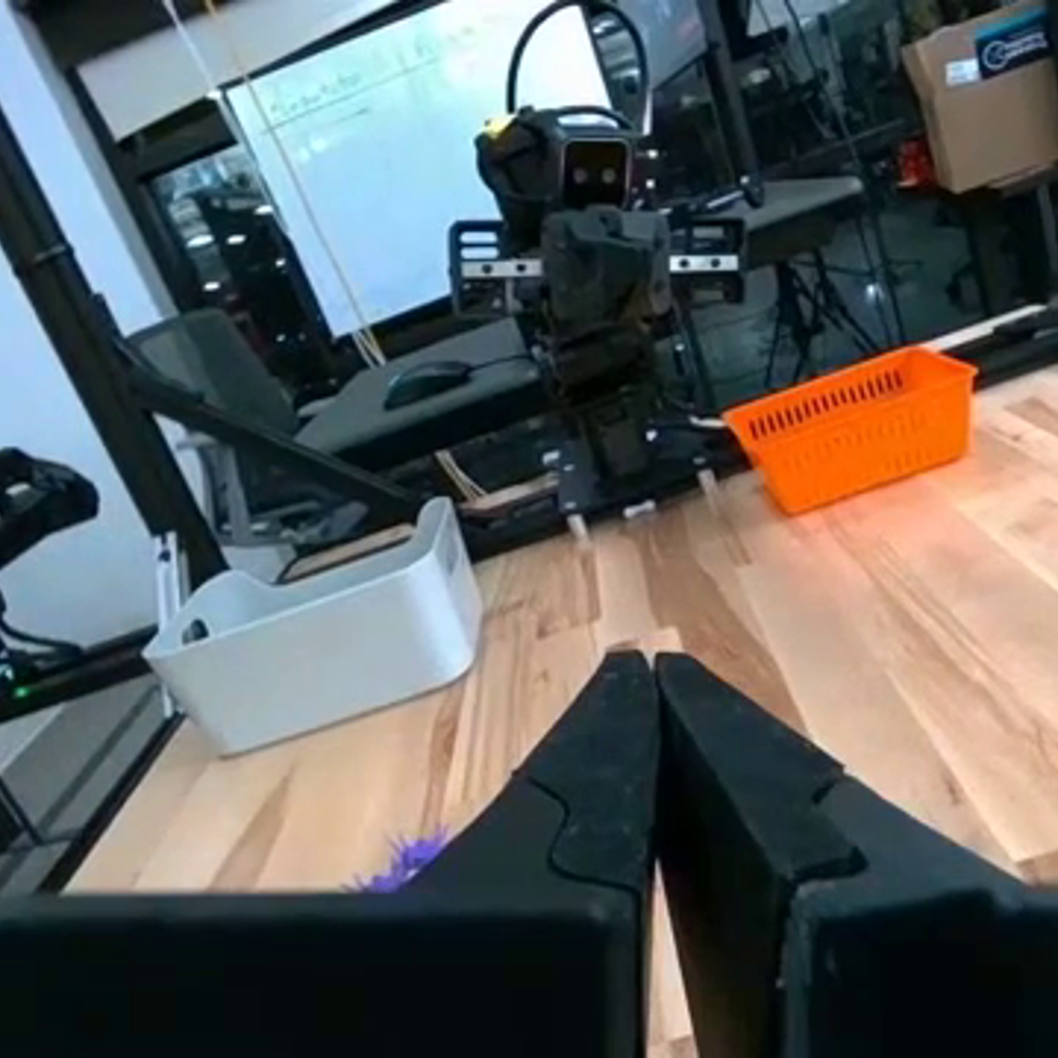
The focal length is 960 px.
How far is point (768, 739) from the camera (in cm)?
8.0
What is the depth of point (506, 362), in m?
1.22
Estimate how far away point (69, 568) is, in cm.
325.0
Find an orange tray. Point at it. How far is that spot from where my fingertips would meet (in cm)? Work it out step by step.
Where the fingertips would meet: at (662, 690), depth ≈ 10.9 cm
Orange tray: at (868, 424), depth ≈ 61.3 cm
Forward = object depth - fingertip depth = 61.3 - 10.9 = 50.4 cm
Right of the fingertips ≈ 18.1 cm
Down from the fingertips ≈ -8.5 cm
Distance = √(forward² + right² + down²) = √(50.4² + 18.1² + (-8.5)²) = 54.2 cm
